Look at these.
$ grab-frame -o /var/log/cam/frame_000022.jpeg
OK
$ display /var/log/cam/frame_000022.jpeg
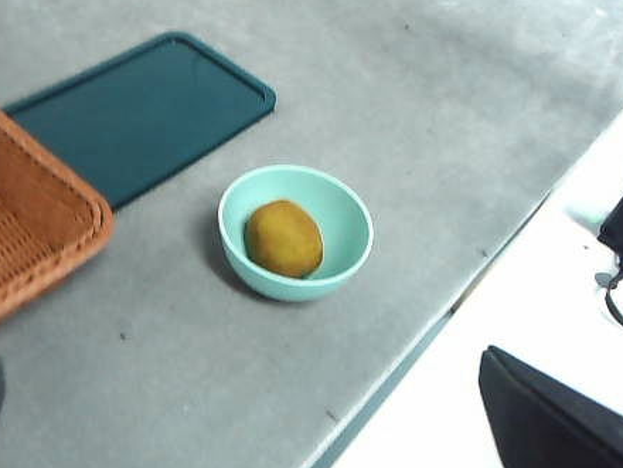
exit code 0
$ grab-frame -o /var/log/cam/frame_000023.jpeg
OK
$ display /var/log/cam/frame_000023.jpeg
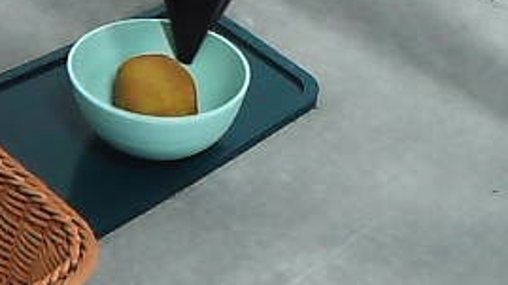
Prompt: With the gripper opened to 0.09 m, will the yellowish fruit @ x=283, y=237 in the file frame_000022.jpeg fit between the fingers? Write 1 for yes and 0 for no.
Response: 1

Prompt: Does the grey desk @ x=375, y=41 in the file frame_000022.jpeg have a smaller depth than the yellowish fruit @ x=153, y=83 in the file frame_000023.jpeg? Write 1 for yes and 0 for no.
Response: 0

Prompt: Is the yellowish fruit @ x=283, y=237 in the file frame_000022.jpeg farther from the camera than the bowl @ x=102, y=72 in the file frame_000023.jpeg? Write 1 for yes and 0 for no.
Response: 0

